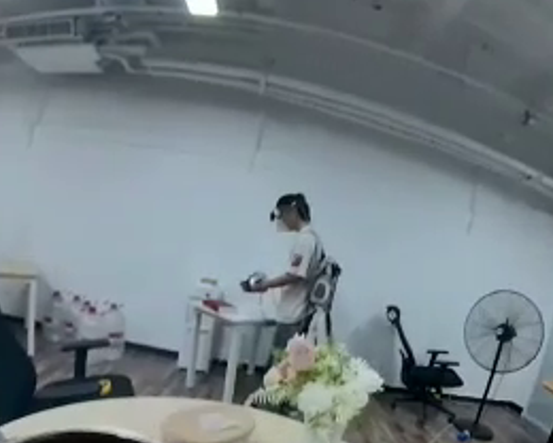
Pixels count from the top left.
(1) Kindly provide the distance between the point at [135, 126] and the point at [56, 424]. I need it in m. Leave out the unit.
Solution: 3.47
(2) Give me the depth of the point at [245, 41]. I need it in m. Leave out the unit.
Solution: 3.57
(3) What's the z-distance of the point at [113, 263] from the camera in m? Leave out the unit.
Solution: 3.30
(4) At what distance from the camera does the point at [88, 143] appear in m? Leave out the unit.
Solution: 3.54
